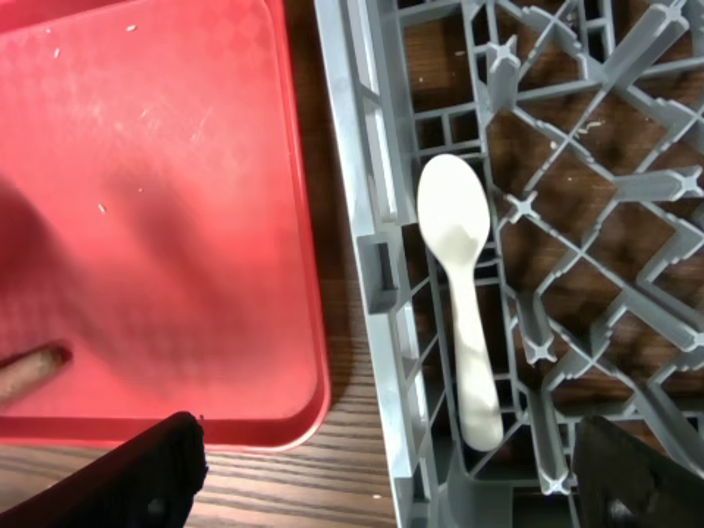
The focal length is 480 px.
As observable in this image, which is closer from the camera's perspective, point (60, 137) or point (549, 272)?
point (549, 272)

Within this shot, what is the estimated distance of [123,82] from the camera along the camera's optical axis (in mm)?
309

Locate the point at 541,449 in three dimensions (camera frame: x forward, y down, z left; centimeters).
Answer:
(20.6, 8.3, -8.5)

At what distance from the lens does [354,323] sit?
11.30 inches

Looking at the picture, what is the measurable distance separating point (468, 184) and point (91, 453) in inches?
13.41

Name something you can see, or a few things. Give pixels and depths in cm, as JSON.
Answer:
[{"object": "white spoon", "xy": [461, 294], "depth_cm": 22.8}]

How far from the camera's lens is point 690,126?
0.663 ft

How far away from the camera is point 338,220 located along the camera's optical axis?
0.281 m

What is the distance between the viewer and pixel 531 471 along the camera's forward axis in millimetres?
257

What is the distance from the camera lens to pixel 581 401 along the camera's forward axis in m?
0.252

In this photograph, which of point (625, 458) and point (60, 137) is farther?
point (60, 137)

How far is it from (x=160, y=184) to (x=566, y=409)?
0.915ft

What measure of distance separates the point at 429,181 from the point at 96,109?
23.3 cm

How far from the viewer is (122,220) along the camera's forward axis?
32.4cm

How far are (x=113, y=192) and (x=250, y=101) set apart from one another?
0.114m

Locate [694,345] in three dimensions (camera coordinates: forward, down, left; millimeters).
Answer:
(149, 27, -114)

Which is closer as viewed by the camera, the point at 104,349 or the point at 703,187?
the point at 703,187

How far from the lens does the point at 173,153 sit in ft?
1.002
